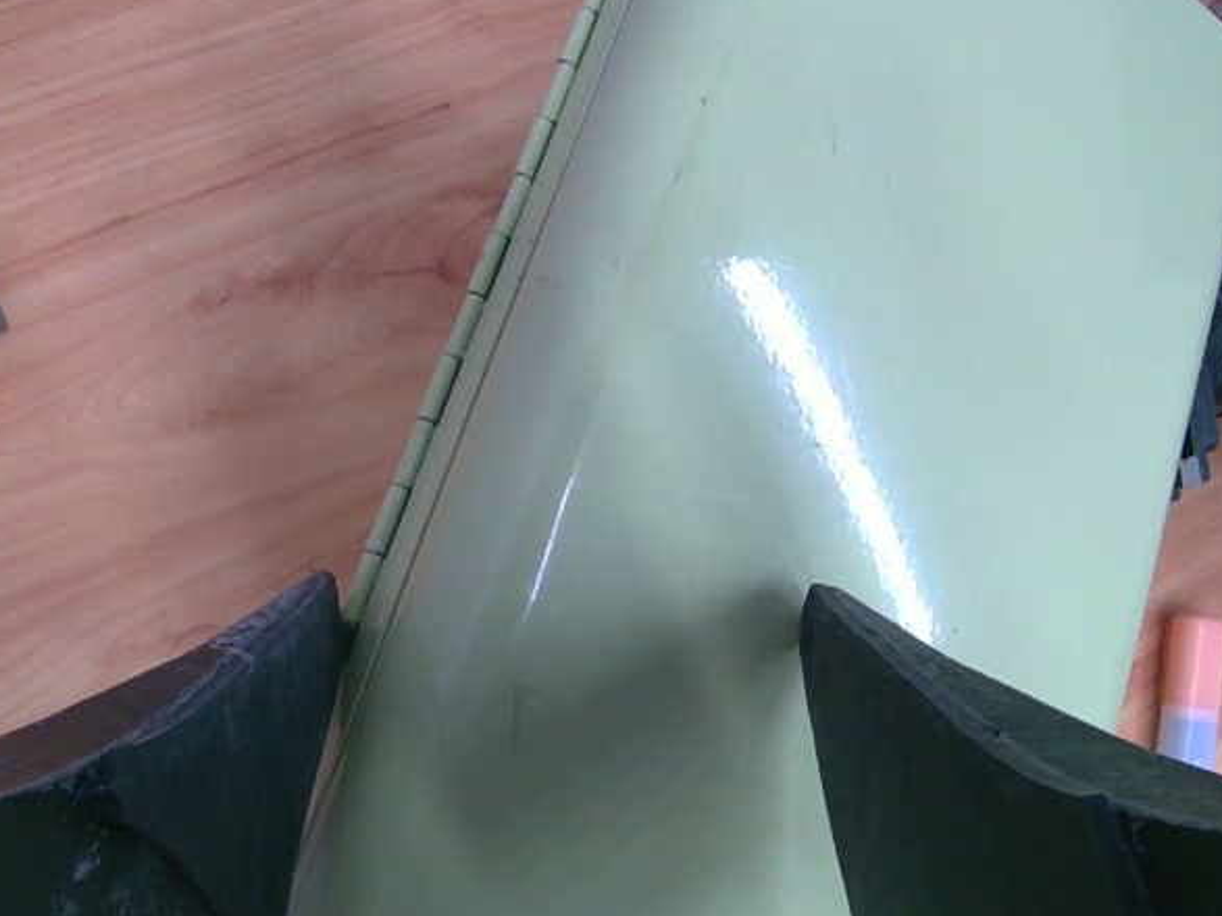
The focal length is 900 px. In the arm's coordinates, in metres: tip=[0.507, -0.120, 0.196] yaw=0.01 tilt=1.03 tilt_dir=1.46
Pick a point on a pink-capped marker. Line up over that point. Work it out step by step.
Pink-capped marker: pixel (1193, 665)
Where the gripper would land: (573, 602)
Error right in the picture ≈ 0.311 m
Error up in the picture ≈ -0.020 m
Picture right, in the arm's axes = (cos(yaw), sin(yaw)) = (cos(0.01), sin(0.01)) = (1.000, 0.010)
Picture up, in the arm's axes = (-sin(yaw), cos(yaw)) = (-0.010, 1.000)
Move = error right × picture right + error up × picture up = 0.311 × (1.000, 0.010) + (-0.020) × (-0.010, 1.000) = (0.311, -0.017) m
Goal = tip + move = (0.507, -0.120) + (0.311, -0.017) = (0.818, -0.137) m
Length of the move = √(0.311² + (-0.017)²) = 0.311 m
Lined up already (within 0.02 m)? 0.311 ≥ 0.02, so no
